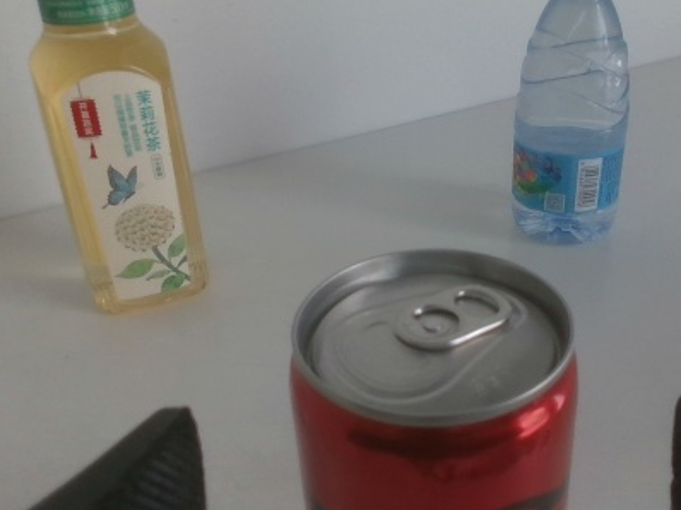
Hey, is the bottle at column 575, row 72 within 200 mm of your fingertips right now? no
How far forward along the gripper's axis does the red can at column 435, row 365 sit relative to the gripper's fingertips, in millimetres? For the fingertips to be even with the red can at column 435, row 365, the arm must advance 45 mm.
